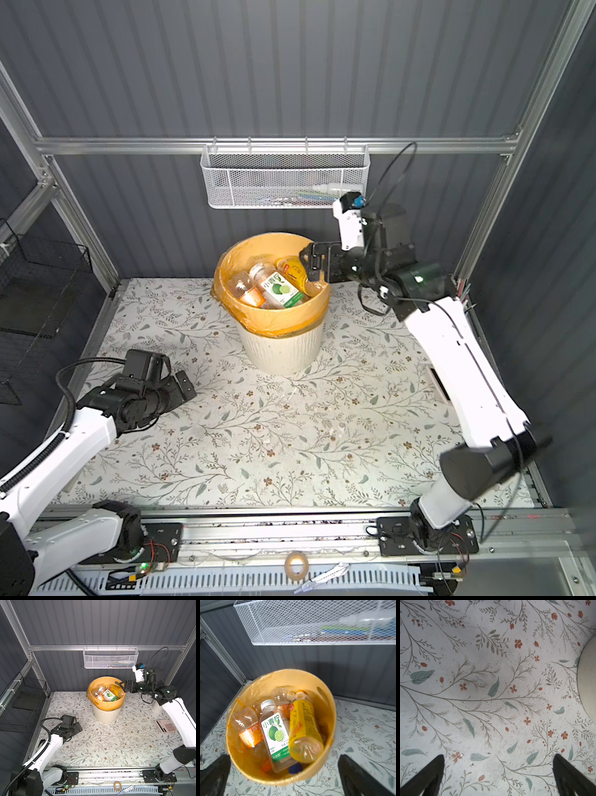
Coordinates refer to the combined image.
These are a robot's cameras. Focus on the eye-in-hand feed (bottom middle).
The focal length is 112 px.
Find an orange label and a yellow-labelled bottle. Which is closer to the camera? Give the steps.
Orange label: pixel (248, 731), depth ≈ 27.0 cm
Yellow-labelled bottle: pixel (303, 727), depth ≈ 20.5 cm
Compare the depths: 20.5 < 27.0
Closer: yellow-labelled bottle
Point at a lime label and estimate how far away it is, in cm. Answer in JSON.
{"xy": [275, 736], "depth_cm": 28.4}
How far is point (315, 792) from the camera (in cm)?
39.0
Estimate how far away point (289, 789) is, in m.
0.41
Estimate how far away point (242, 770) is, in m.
0.21
